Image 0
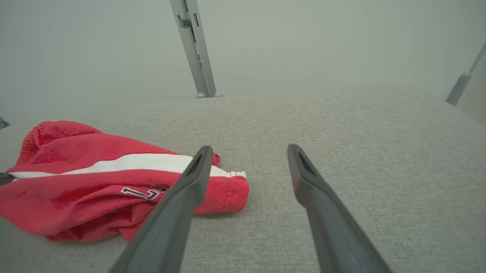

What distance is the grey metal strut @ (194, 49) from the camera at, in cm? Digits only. 63.1
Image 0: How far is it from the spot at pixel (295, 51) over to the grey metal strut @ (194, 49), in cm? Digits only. 33.7
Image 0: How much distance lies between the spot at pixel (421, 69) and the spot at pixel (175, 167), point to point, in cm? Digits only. 84.7
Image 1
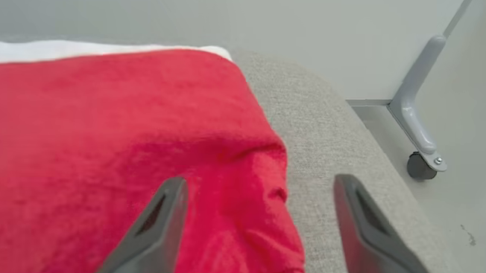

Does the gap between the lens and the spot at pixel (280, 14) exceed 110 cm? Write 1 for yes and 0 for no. 0
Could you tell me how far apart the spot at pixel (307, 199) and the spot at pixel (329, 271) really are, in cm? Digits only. 4.3
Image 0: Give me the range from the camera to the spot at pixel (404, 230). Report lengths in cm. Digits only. 15.7
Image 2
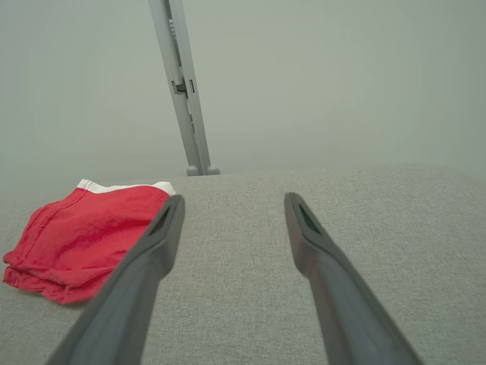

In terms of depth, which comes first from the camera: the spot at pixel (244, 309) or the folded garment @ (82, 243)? spot at pixel (244, 309)
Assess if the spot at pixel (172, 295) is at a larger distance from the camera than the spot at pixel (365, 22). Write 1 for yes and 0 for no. 0
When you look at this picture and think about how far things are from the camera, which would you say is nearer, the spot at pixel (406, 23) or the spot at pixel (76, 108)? spot at pixel (406, 23)
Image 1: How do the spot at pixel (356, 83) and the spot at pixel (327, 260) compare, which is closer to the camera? spot at pixel (327, 260)
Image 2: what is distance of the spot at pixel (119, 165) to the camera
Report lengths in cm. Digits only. 81.4
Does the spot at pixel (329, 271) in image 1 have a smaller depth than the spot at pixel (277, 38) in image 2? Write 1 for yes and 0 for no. 1
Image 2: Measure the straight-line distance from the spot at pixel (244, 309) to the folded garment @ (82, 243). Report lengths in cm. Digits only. 20.3
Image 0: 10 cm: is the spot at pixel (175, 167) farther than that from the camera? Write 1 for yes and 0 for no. 1
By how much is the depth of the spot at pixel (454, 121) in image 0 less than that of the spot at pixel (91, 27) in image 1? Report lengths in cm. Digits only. 25.9
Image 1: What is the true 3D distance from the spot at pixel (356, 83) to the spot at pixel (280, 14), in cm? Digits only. 25.0
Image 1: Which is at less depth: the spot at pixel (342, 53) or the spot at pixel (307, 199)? spot at pixel (307, 199)
